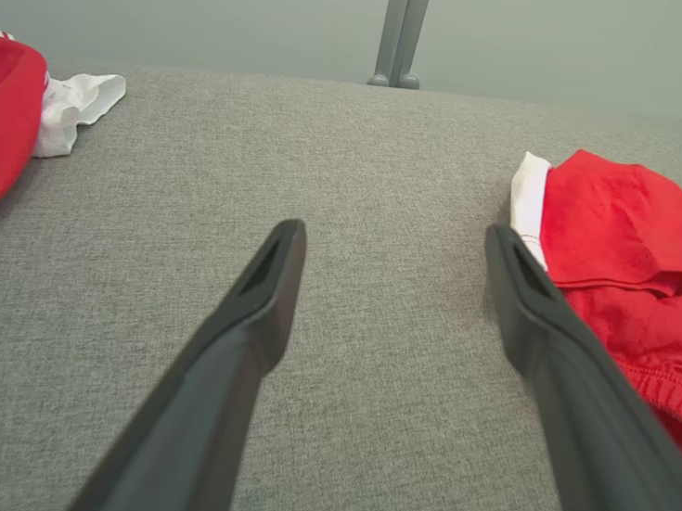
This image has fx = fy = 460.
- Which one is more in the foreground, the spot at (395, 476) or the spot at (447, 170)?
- the spot at (395, 476)
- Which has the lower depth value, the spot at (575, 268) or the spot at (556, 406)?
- the spot at (556, 406)
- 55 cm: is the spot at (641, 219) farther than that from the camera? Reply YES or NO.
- NO
